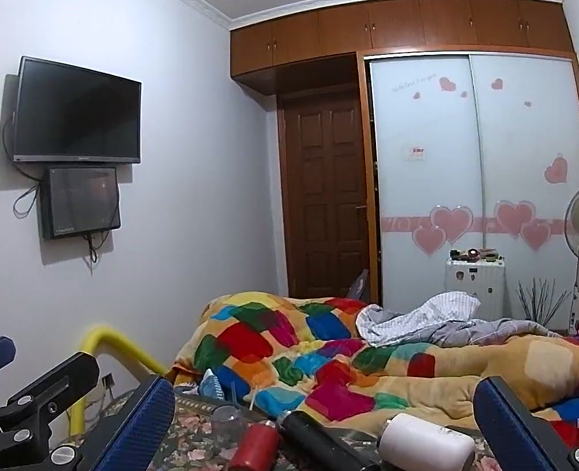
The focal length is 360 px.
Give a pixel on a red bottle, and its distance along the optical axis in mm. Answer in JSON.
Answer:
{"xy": [254, 454], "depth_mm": 472}

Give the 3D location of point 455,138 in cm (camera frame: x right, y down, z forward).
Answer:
(107.7, -67.1, 213.3)

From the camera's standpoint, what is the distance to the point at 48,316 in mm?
1232

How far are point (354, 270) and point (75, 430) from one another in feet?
8.281

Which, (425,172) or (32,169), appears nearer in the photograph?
(32,169)

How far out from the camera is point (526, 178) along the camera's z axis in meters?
1.947

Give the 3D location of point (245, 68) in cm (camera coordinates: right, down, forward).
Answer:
(-36.6, -134.5, 263.6)

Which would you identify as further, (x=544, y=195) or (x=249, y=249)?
(x=249, y=249)

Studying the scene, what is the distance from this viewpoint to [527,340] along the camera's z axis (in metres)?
0.728

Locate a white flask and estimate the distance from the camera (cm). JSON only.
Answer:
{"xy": [425, 448], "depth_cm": 40.9}

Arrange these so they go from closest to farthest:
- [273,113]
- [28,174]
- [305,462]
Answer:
[305,462], [28,174], [273,113]

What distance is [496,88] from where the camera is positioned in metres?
1.967

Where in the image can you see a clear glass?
(229,415)

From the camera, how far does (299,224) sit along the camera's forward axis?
330.0cm

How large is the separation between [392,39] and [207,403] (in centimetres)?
245.0

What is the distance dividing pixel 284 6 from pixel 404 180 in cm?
168.0

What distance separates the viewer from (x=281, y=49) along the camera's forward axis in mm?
2508

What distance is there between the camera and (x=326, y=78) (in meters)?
2.833

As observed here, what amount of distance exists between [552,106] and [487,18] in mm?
770

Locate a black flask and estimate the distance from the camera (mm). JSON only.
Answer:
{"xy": [330, 451], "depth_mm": 454}

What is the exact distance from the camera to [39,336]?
3.849 ft
